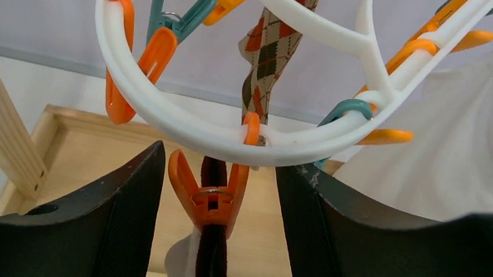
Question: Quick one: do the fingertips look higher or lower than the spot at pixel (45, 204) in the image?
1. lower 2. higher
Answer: 2

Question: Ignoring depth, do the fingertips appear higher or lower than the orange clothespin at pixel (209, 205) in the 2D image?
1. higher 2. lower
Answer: 1

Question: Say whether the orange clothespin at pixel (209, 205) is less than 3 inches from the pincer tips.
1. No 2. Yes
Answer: 2

